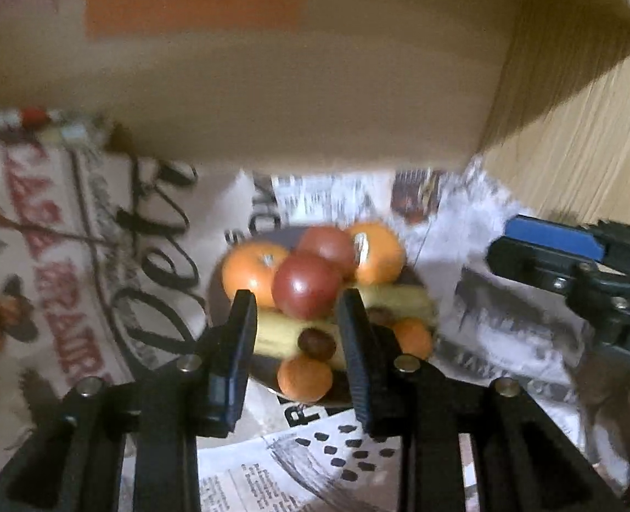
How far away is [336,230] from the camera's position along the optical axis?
25.2 cm

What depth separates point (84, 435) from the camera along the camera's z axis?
0.05 metres

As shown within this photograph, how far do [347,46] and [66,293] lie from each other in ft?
1.17

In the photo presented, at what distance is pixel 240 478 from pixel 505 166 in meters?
0.49

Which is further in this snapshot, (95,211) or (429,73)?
(429,73)

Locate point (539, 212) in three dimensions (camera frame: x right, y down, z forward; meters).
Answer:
(0.309, -0.050, 0.386)

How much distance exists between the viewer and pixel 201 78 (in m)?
0.27

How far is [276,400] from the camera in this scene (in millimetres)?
227

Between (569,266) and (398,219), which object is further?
(398,219)

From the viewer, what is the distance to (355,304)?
0.361 feet

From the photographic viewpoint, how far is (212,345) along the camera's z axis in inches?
3.61

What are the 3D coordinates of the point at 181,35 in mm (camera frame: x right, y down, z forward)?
(-119, -194, 237)

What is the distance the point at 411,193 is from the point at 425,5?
25.7 cm

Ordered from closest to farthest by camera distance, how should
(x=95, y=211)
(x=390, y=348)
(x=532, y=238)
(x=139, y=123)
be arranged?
1. (x=390, y=348)
2. (x=532, y=238)
3. (x=95, y=211)
4. (x=139, y=123)

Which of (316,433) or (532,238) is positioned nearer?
(532,238)

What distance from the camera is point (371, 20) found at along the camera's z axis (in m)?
0.29

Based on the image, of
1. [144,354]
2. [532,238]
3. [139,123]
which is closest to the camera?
[532,238]

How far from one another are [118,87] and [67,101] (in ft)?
0.18

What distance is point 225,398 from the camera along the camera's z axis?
76 millimetres

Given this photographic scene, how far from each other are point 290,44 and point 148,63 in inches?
5.48

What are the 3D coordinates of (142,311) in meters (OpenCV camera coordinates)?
(-0.143, 0.050, 0.254)

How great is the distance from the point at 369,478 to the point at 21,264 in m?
0.30

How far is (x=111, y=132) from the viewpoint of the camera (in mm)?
271
